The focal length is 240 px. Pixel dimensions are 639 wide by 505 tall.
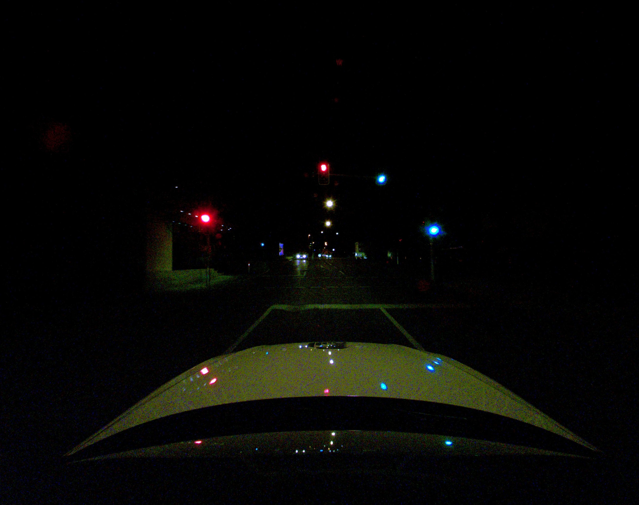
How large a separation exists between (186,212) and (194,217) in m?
1.22

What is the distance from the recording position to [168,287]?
999cm

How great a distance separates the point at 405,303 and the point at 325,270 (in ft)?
43.7

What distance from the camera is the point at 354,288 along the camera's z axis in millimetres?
9958

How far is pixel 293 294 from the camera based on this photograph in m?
8.58

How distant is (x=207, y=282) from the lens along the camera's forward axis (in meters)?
10.6

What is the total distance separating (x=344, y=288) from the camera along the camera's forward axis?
10009mm

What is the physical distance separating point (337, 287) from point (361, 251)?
82.0 feet

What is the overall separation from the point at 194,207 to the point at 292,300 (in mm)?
8367

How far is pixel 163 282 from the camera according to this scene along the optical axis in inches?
391

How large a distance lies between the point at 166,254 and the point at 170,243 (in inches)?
20.2

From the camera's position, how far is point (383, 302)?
7099 mm

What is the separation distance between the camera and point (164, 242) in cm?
997

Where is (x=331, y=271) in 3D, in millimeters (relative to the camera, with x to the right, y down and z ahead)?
(599, 1602, 19107)

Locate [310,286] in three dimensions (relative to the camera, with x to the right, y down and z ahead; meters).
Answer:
(-0.59, 1.55, 10.56)

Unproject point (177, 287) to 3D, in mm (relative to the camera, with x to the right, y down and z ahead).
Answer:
(-6195, 1503, 10078)

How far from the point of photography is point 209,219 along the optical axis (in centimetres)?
1088
